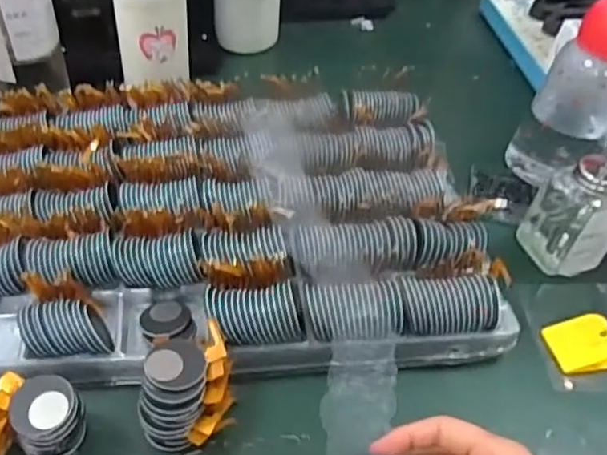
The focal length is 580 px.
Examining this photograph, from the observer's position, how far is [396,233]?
478 mm

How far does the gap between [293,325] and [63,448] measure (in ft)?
0.599

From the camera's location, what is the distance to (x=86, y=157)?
1.670ft

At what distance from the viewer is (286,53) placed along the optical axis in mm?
800

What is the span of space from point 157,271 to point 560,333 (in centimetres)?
31.8

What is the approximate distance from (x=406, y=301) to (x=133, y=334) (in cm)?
20.9

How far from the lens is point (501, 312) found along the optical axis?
456mm

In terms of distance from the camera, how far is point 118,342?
0.412 m

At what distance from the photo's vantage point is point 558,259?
0.519 m

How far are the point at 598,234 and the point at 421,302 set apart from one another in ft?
0.570

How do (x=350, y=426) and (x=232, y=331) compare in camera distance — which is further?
(x=232, y=331)

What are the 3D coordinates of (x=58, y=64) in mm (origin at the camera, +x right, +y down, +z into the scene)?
(-272, -181, 615)

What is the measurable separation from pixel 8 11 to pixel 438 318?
1.583 ft

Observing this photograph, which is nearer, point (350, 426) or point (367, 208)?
point (350, 426)

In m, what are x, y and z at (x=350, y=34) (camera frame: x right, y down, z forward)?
(0.058, -0.264, 0.826)

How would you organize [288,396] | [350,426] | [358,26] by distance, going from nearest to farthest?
[350,426] < [288,396] < [358,26]

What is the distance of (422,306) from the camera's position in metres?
0.448

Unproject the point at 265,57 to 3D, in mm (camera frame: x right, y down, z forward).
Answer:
(-55, -228, 789)

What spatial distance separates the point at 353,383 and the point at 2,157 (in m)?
0.380

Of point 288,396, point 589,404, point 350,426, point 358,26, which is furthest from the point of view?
point 358,26

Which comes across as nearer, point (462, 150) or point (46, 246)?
point (46, 246)

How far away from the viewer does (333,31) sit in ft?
2.691

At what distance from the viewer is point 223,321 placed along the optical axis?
1.381 ft
